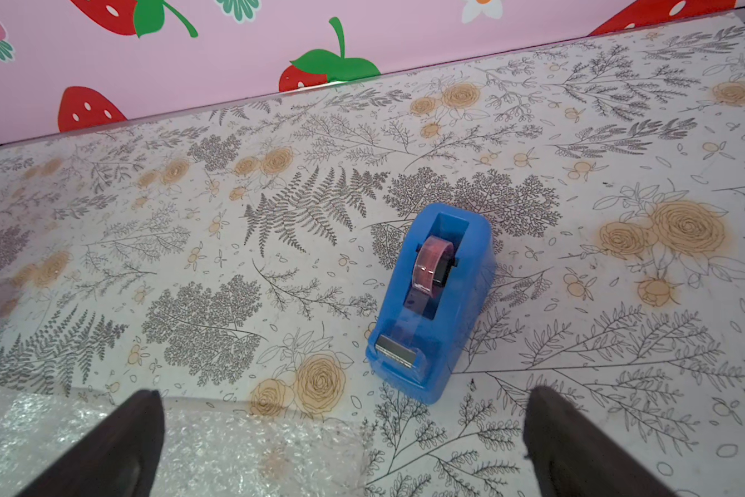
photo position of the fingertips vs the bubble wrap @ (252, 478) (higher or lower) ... higher
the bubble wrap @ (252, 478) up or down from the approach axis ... down
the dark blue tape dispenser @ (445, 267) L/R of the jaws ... right
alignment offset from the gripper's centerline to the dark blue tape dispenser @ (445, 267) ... 6.6cm to the right, 5.7cm down
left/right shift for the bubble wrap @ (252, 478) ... 6.0cm to the left
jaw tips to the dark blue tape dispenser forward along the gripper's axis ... 13.6cm
